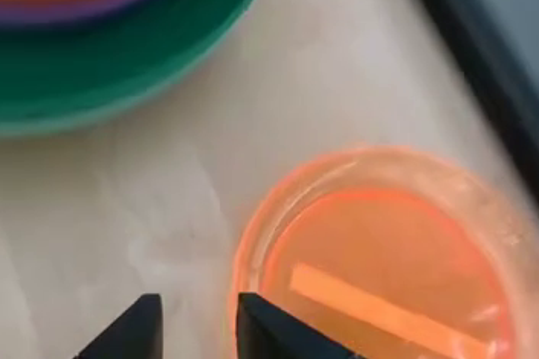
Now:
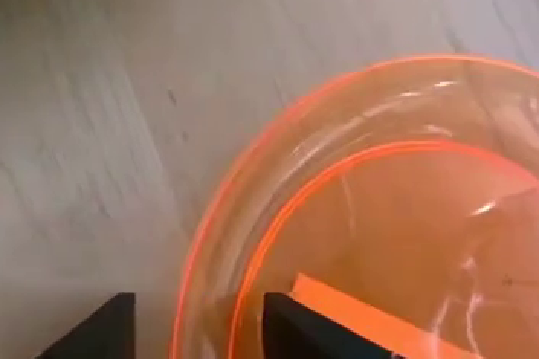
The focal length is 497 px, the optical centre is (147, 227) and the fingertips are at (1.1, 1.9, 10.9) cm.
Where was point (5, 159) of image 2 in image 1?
[139, 210]
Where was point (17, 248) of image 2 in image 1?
[149, 254]
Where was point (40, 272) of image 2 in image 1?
[162, 266]
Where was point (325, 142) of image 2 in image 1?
[309, 190]
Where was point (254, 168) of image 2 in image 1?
[270, 207]
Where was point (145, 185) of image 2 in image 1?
[213, 218]
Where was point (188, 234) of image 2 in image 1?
[236, 244]
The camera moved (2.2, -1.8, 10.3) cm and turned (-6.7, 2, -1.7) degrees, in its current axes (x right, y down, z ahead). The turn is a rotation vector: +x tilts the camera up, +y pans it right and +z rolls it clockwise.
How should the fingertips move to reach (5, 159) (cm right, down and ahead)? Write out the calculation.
Same point in image 1: (139, 210)
Lens distortion: small
Corrected for the turn = (139, 210) rotated by (6.7, -2, 1.7) degrees = (123, 151)
Shift in x = 123 - 5 = 118 px
Pixels from centre = 123 - 147 = -24 px
Depth = (focal length · move right - pixels from centre · move ahead) / shift = (497 · 2.2 - (-24) · 10.3) / 118 = (1093.4 - (-247.2)) / 118 = 1340.6 / 118 = 11.4 cm
Right of the camera = (x - centre x) · depth / focal length = (5 - 147) · 11.4 / 497 = -3.3 cm
Down from the camera = (y - centre y) · depth / focal length = (159 - 227) · 11.4 / 497 = -1.6 cm
From the fingertips = (right, down, depth) - fingertips = (-3.3, -1.6, 11.4) - (1.1, 1.9, 10.9) = (-4.4, -3.5, 0.5) cm
Between the fingers? no
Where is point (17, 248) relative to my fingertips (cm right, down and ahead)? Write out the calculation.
Same point in image 1: (149, 254)
Lens distortion: small
Corrected for the turn = (149, 254) rotated by (6.7, -2, 1.7) degrees = (132, 196)
Shift in x = 132 - 17 = 115 px
Pixels from centre = 132 - 147 = -15 px
Depth = (focal length · move right - pixels from centre · move ahead) / shift = (497 · 2.2 - (-15) · 10.3) / 115 = (1093.4 - (-154.5)) / 115 = 1247.9 / 115 = 10.9 cm
Right of the camera = (x - centre x) · depth / focal length = (17 - 147) · 10.9 / 497 = -2.9 cm
Down from the camera = (y - centre y) · depth / focal length = (248 - 227) · 10.9 / 497 = 0.5 cm
From the fingertips = (right, down, depth) - fingertips = (-2.9, 0.5, 10.9) - (1.1, 1.9, 10.9) = (-4.0, -1.4, 0.0) cm
Between the fingers? maybe
